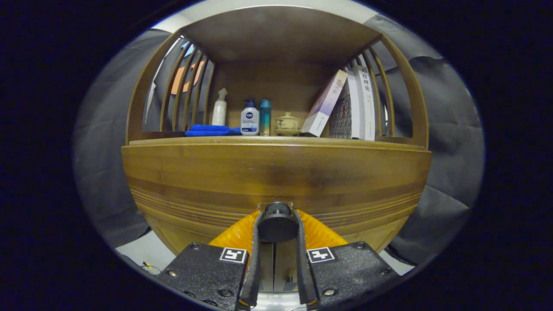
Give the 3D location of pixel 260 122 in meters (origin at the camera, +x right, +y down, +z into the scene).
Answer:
(-0.068, -0.133, 0.452)

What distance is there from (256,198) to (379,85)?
1.381 feet

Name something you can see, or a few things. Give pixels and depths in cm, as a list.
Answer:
- blue cloth (209, 130): 33.6 cm
- countertop (276, 141): 14.4 cm
- lidded cup (287, 123): 39.8 cm
- drawer knob (277, 223): 10.5 cm

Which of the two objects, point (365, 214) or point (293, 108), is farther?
point (293, 108)

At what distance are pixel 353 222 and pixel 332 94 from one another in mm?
321

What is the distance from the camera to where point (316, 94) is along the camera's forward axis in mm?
455

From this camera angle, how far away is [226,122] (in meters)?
0.471

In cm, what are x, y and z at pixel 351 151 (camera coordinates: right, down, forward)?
(7.9, -0.7, 14.1)

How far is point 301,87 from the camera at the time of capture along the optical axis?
0.450 m

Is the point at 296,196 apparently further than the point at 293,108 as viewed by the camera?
No

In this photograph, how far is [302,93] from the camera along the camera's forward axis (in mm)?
454

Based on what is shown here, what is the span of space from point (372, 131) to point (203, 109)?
0.546 metres

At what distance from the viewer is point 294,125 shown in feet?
1.317

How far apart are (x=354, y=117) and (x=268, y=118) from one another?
0.274m

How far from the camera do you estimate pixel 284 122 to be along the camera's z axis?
0.398 metres

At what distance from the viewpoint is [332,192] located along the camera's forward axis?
148mm

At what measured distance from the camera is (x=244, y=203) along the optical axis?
14.6cm

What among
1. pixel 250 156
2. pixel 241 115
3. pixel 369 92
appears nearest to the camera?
pixel 250 156
